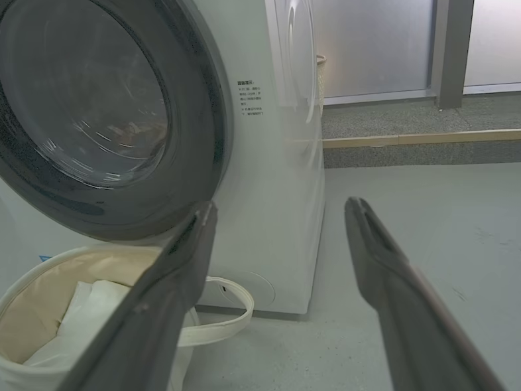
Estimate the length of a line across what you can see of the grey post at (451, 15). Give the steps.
Actual span ~ 12.3 cm
Edges: (434, 15), (471, 17)
Span in the image = sqrt((471 - 434)**2 + (17 - 15)**2) = 37 px
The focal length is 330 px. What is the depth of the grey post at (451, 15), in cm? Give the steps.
Distance = focal length * actual span / span in the image = 330 * 12.3 / 37 = 109.7 cm
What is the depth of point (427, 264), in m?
0.755
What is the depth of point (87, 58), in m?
0.532
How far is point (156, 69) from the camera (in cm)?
43.8
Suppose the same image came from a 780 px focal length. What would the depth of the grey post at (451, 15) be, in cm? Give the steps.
Distance = focal length * actual span / span in the image = 780 * 12.3 / 37 = 259.3 cm
